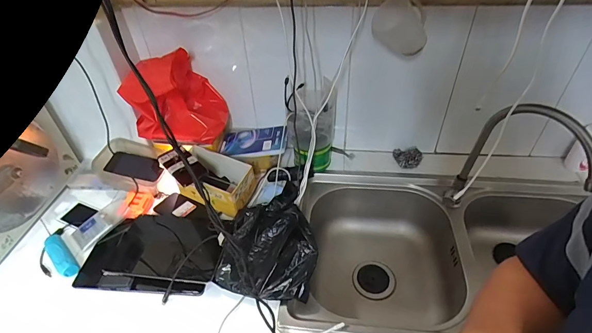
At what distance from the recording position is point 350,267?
888mm

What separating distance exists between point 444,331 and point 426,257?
27.0 centimetres

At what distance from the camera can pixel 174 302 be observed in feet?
2.211

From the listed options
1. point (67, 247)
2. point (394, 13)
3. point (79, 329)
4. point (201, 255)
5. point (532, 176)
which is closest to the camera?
point (394, 13)

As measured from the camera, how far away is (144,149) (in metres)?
0.891

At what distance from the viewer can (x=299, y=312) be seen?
25.98 inches

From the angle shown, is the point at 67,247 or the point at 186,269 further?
the point at 186,269

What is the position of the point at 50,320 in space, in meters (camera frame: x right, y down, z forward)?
(-0.471, 0.296, 0.664)

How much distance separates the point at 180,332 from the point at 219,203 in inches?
10.74

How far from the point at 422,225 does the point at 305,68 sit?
49.3cm

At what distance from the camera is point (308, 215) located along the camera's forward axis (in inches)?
35.98

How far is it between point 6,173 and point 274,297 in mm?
587

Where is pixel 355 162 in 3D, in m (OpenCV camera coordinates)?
(0.159, -0.012, 0.926)

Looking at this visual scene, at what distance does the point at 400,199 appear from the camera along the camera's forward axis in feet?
2.890

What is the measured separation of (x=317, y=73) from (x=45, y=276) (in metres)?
0.716

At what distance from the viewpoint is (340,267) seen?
892mm

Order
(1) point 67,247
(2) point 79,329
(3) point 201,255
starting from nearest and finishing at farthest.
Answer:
(2) point 79,329 → (1) point 67,247 → (3) point 201,255

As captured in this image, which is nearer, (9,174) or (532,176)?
(9,174)

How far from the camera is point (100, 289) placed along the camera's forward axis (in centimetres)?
69.2

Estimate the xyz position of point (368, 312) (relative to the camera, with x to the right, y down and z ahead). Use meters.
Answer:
(0.172, 0.344, 0.815)

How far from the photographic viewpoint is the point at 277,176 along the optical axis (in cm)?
84.5

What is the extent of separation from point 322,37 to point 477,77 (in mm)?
433
